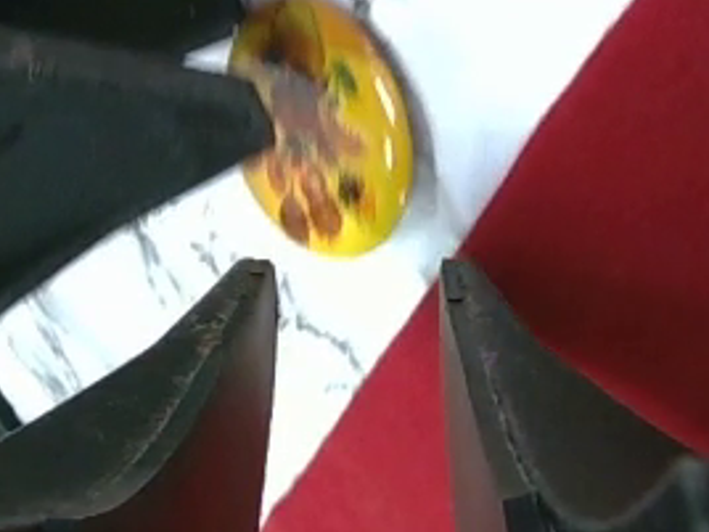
Estimate the distance between the camera and the spot at pixel 530,427.
=> approx. 9 centimeters
Estimate the distance between the camera and the spot at pixel 458,210.
=> approx. 16 centimeters
Estimate the distance between the camera and the spot at pixel 181,266.
=> approx. 24 centimeters
Estimate the distance between the camera and the spot at pixel 231,377.
=> approx. 11 centimeters
